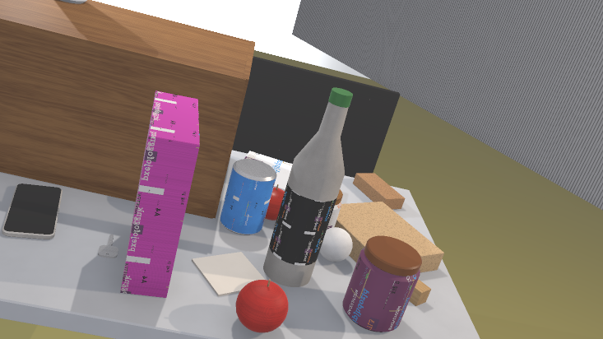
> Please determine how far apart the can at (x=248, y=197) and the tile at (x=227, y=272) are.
13.6 centimeters
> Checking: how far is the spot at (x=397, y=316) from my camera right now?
85.2 centimeters
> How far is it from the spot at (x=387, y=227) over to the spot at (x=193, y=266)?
37.5 centimeters
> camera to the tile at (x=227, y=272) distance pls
88.5 centimeters
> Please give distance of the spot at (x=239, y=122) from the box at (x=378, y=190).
54.7 centimeters
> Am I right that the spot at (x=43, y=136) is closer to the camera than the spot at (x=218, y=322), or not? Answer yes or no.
no
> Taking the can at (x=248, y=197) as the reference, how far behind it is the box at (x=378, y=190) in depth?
28.7 centimeters
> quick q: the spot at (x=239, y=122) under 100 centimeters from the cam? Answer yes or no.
no
